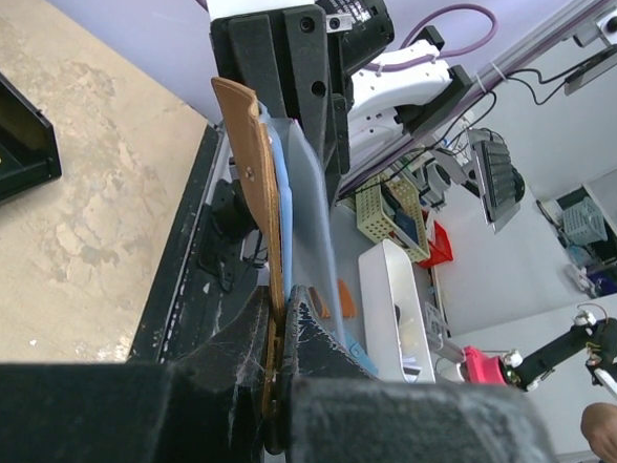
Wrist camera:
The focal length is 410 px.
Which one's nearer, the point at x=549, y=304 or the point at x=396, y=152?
That's the point at x=396, y=152.
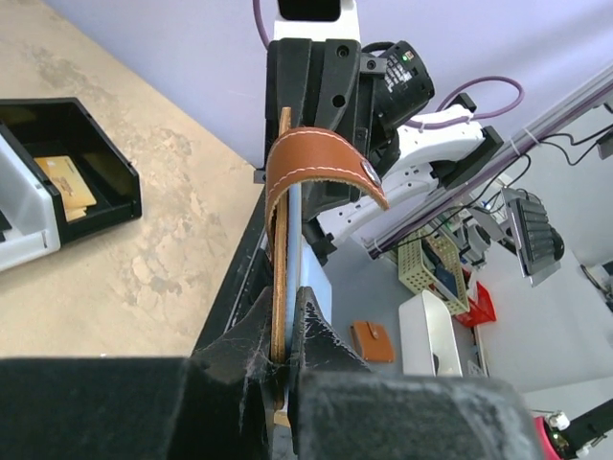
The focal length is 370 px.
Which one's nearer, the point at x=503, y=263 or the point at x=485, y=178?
That's the point at x=485, y=178.
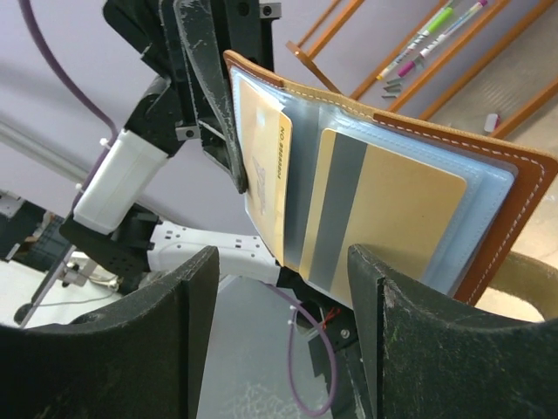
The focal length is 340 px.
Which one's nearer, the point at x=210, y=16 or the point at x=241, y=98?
That's the point at x=241, y=98.
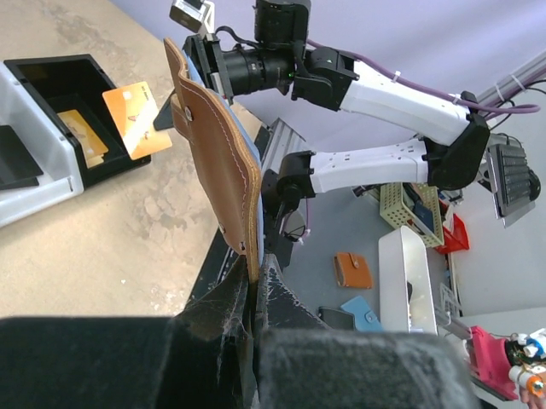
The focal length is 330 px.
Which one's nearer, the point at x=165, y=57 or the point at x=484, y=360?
That's the point at x=165, y=57.
